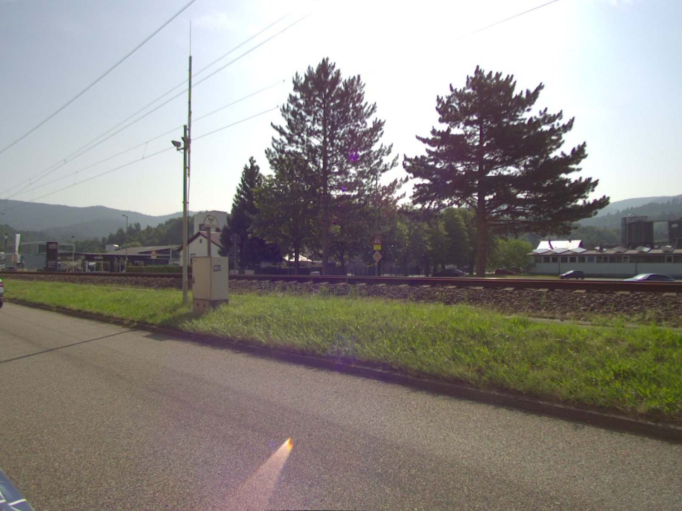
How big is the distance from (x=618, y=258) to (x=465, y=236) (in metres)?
32.6

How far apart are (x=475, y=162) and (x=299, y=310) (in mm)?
17498

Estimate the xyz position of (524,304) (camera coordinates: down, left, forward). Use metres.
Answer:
(0.86, -3.29, 7.82)

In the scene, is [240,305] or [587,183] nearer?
[240,305]

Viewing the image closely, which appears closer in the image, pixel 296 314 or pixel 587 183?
pixel 296 314

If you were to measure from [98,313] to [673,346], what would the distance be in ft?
38.3

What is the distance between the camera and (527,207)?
2341 centimetres

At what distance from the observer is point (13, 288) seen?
1215 centimetres

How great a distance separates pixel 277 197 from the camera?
33835mm

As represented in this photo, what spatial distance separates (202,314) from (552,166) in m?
17.8

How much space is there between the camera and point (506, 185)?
73.8 ft

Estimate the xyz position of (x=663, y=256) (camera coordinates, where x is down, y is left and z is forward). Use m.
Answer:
(0.17, -54.29, 74.73)

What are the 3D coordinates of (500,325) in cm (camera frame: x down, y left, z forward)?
(94, -219, 599)

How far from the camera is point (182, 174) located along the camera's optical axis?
1103 centimetres

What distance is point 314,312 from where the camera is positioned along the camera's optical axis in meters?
7.94

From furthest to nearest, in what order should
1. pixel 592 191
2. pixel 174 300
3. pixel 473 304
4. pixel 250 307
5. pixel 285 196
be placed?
pixel 285 196
pixel 592 191
pixel 174 300
pixel 250 307
pixel 473 304

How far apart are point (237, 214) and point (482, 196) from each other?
1195 inches

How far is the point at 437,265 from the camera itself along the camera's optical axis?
64297 millimetres

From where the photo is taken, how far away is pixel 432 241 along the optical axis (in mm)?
62932

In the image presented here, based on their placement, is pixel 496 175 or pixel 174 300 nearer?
pixel 174 300

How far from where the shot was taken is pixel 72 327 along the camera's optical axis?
1001cm

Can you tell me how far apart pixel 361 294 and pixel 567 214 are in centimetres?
1661

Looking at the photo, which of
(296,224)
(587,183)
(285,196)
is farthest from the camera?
(296,224)
